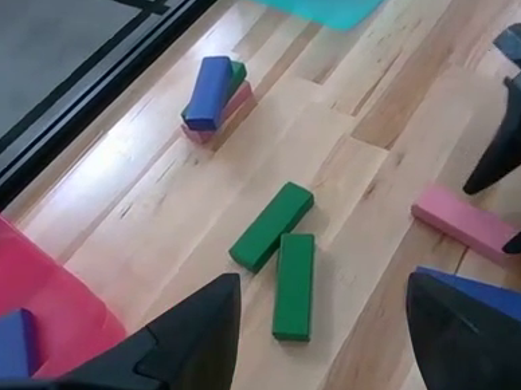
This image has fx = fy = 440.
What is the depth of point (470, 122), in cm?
36.2
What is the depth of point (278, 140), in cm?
38.1
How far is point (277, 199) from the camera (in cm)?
33.2
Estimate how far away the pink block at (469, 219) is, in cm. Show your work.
True size ≈ 2.6 cm
Endpoints: (458, 240), (476, 208)
Size in pixels = sqrt((476 - 458)^2 + (240 - 208)^2) = 37 px
Distance = focal length * true size / size in pixels = 440 * 2.6 / 37 = 30.9 cm
